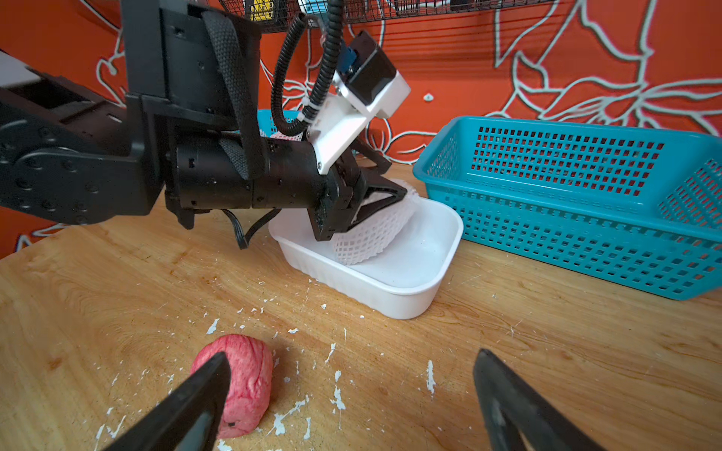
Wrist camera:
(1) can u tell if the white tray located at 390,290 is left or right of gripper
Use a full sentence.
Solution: With the gripper as reference, the white tray located at 390,290 sits to the right.
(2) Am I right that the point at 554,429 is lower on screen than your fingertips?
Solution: Yep.
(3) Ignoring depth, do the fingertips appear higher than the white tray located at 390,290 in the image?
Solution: Nope.
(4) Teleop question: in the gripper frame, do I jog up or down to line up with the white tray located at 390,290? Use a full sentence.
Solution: For pointing at the white tray located at 390,290, the required vertical shift in the end effector's frame is down.
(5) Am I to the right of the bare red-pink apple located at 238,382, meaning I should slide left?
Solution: yep
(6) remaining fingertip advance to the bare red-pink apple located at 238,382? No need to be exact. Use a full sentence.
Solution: The along-axis distance from the fingertips to the bare red-pink apple located at 238,382 works out to 6 cm.
